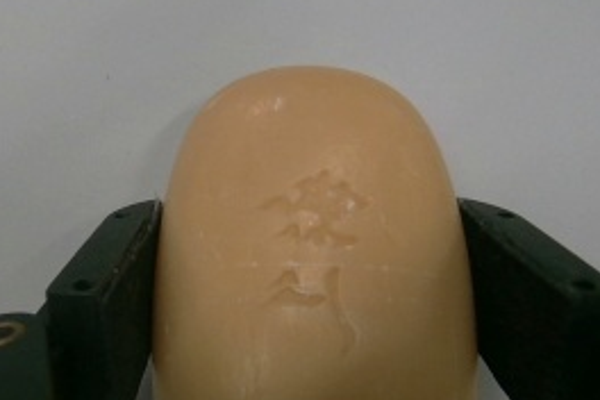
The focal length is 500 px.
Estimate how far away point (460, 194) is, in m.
0.114
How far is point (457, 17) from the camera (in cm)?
13.4
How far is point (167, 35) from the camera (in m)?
0.133
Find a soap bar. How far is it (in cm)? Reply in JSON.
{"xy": [317, 328], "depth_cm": 6.9}
